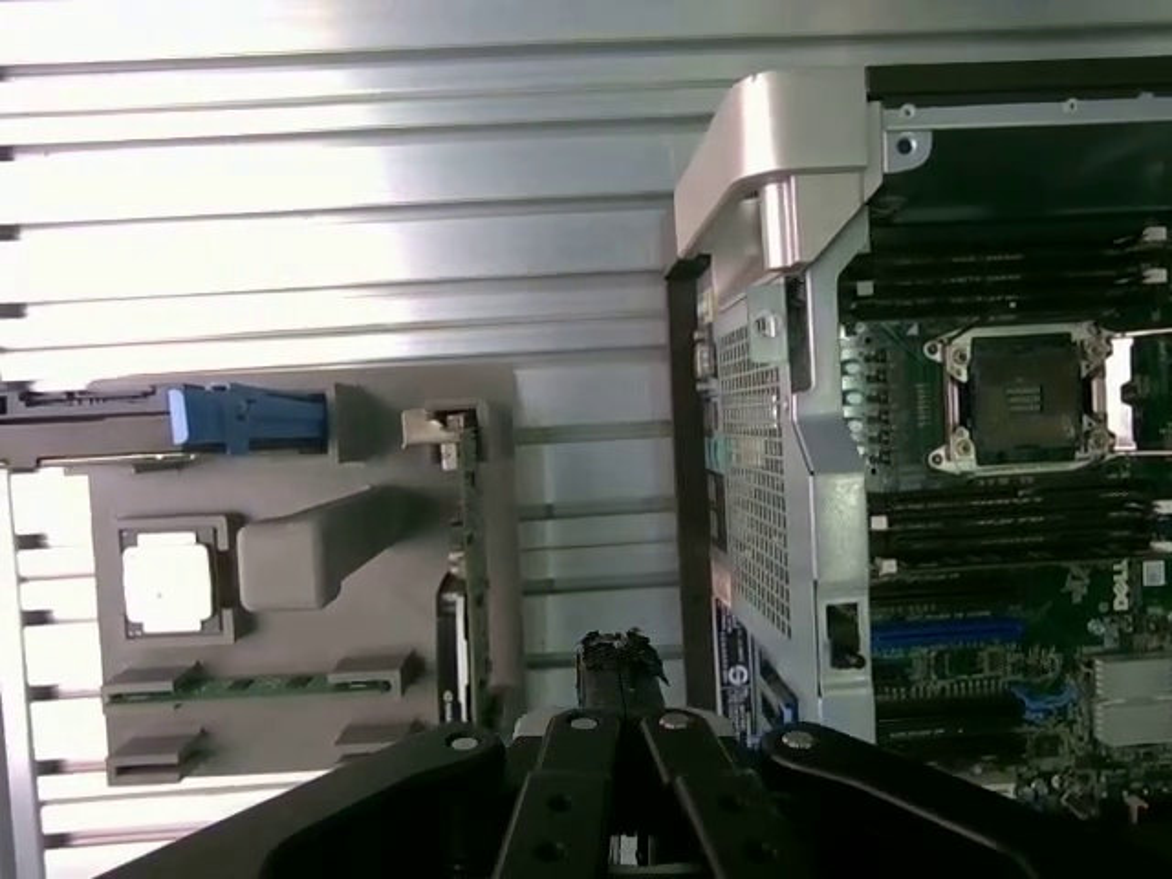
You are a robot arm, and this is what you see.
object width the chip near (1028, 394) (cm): 6
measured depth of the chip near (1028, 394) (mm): 365
